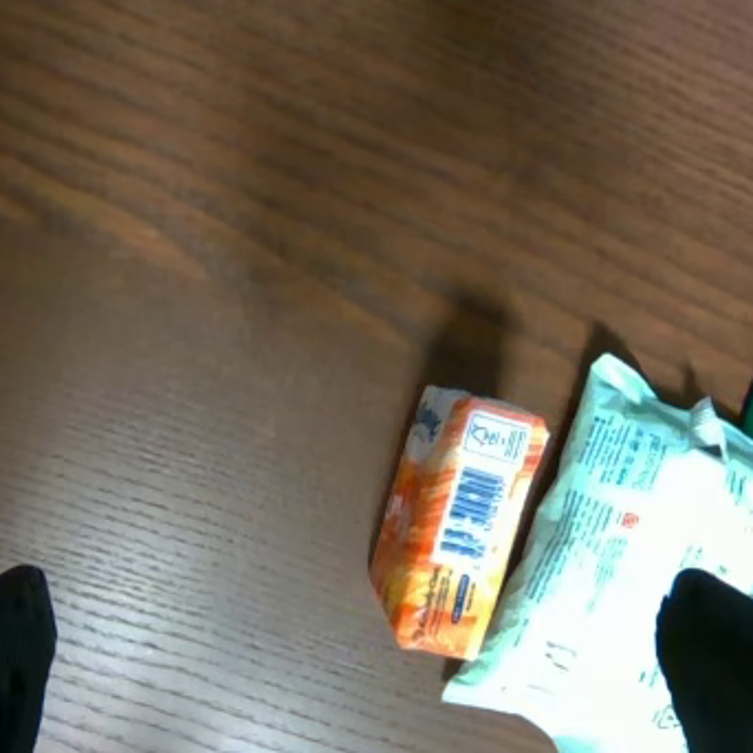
- By how much, and which way, is the pale green pouch @ (670, 498) off to the side of the gripper? Roughly is fine.
- Right: 0.11 m.
- What left-right shift would put the TCP in line with the small orange box @ (474, 443)? Roughly is fine.
- Right: 0.04 m.
- Compute the distance along the gripper's forward axis from the finger tips to the pale green pouch @ (670, 498). Roughly is fine.
- 0.12 m.
- How far forward of the tool tip is the small orange box @ (474, 443), along the tool axis? Roughly is fine.
- 0.10 m.
